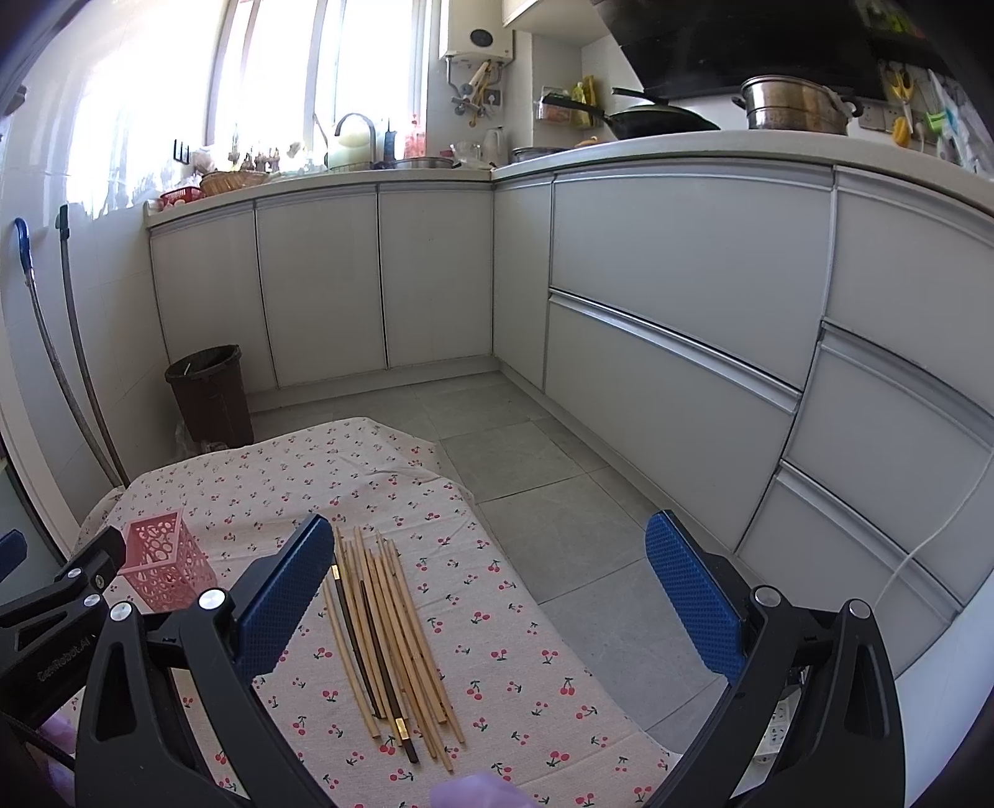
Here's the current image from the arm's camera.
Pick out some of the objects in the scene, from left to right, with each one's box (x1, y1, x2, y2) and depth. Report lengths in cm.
1. brown trash can: [165, 345, 254, 448], 83.2 cm
2. wicker basket: [200, 170, 267, 196], 86.6 cm
3. wooden chopstick: [336, 526, 388, 720], 34.7 cm
4. wooden chopstick: [376, 531, 447, 723], 25.9 cm
5. black frying pan: [542, 88, 719, 139], 69.8 cm

